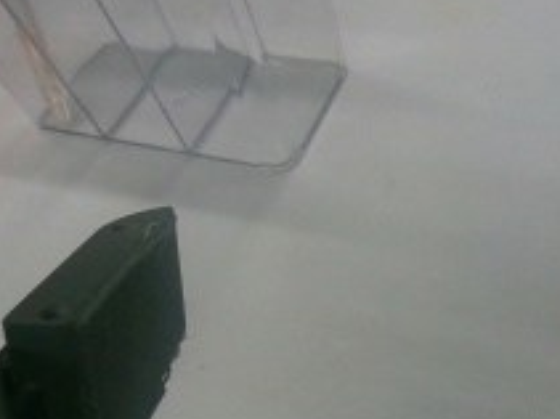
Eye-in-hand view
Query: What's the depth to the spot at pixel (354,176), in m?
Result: 0.197 m
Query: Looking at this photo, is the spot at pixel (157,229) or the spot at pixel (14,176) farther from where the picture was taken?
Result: The spot at pixel (14,176)
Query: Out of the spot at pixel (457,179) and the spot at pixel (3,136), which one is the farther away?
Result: The spot at pixel (3,136)
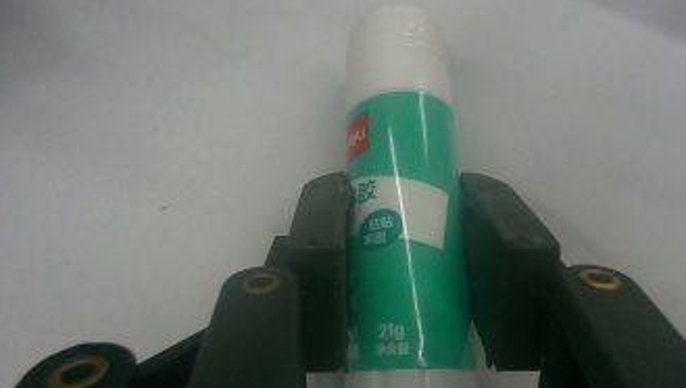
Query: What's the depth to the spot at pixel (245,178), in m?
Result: 0.121 m
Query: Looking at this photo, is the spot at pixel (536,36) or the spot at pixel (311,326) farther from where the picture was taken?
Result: The spot at pixel (536,36)
